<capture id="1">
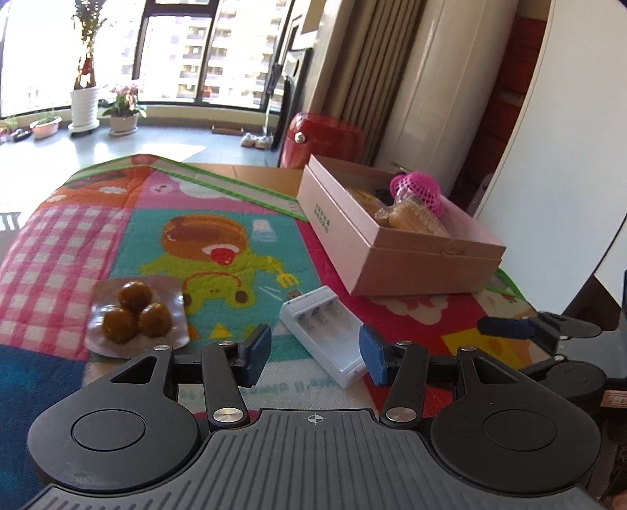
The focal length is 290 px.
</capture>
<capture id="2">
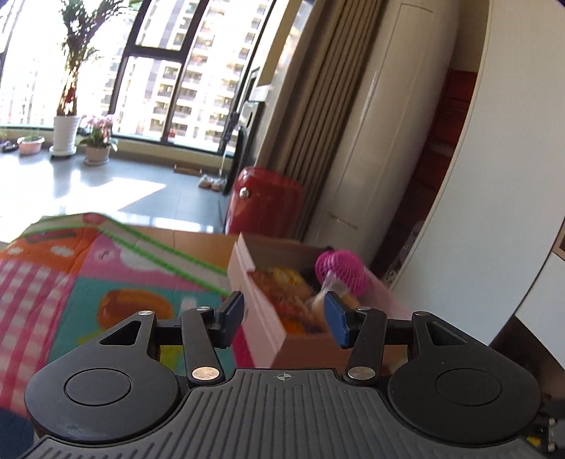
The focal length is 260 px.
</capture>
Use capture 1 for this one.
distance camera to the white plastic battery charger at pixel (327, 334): 21 centimetres
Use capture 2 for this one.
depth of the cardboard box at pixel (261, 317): 24 centimetres
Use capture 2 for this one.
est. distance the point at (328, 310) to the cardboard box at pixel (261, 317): 13 centimetres
